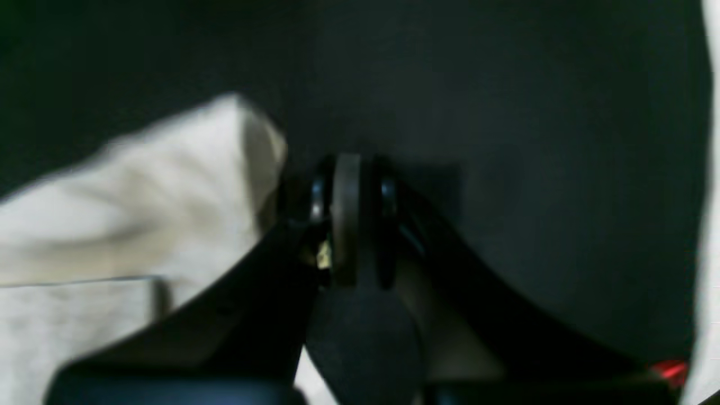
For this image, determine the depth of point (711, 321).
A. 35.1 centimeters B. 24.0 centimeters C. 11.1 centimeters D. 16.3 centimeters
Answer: D.
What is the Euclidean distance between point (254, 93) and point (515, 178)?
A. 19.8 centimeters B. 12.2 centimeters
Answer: B.
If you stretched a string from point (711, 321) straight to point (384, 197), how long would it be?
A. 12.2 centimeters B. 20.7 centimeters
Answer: B.
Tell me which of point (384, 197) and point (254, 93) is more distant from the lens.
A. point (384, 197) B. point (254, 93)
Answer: B.
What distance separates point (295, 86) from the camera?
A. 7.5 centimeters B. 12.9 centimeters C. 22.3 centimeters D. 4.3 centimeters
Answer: B.
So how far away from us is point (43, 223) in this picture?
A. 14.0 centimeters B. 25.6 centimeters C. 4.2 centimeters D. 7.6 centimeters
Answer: A.
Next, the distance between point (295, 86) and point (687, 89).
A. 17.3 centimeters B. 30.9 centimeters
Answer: A.
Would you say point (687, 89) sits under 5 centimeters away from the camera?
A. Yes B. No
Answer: B.
